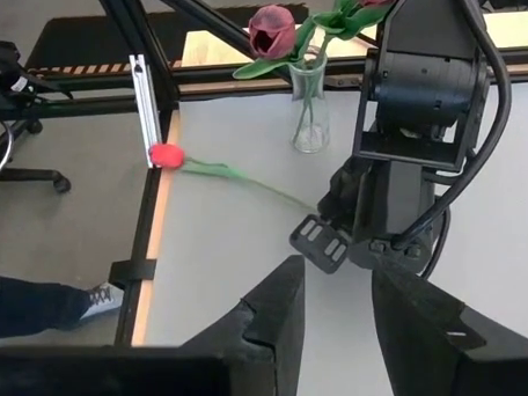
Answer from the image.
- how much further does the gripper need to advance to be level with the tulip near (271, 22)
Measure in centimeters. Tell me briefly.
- Around 16.4 centimetres to go.
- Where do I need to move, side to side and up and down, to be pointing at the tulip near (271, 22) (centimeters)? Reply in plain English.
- 3.2 centimetres to the left and 8.0 centimetres up in the tool frame.
